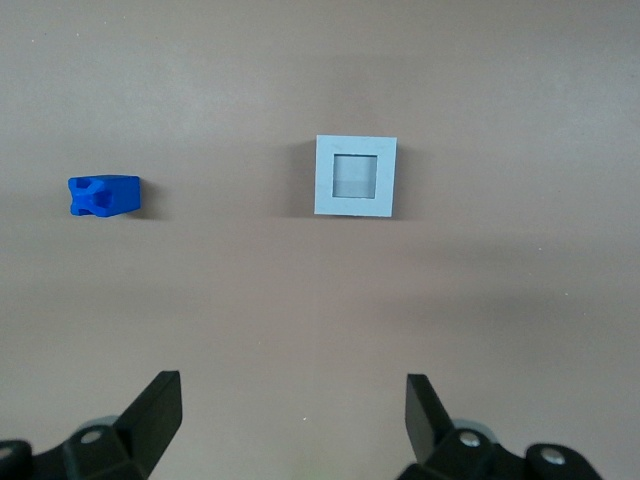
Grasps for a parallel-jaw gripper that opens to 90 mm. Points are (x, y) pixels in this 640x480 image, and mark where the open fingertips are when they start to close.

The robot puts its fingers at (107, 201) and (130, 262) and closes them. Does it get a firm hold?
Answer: No

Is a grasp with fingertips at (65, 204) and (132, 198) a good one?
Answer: Yes

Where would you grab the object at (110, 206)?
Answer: [[81, 167], [114, 223]]

